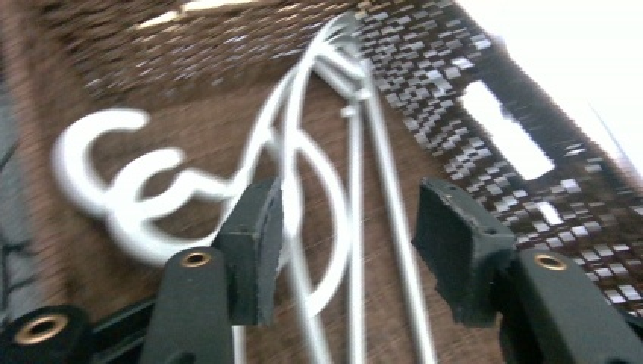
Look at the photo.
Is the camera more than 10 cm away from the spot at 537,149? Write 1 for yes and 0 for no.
1

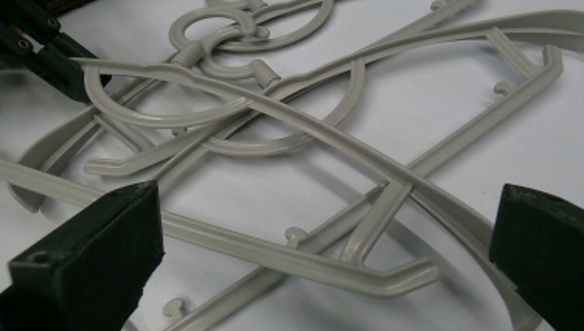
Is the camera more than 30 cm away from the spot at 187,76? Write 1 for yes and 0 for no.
0

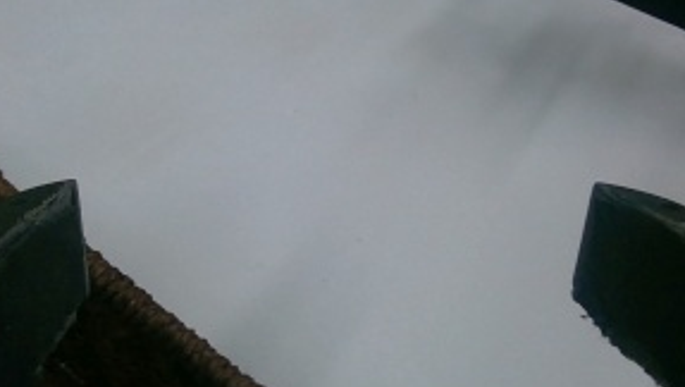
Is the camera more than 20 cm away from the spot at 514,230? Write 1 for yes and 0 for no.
1

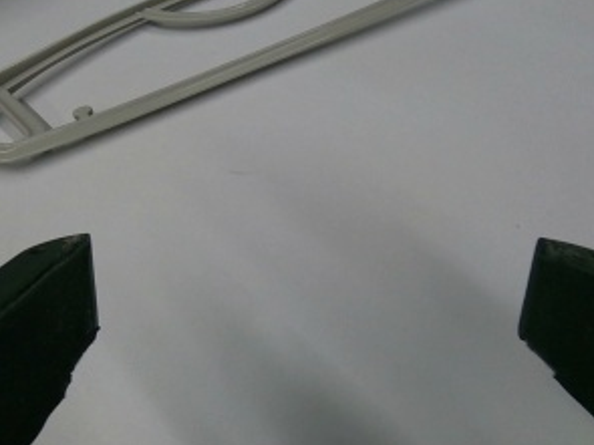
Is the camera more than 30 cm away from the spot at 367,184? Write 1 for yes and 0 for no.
0

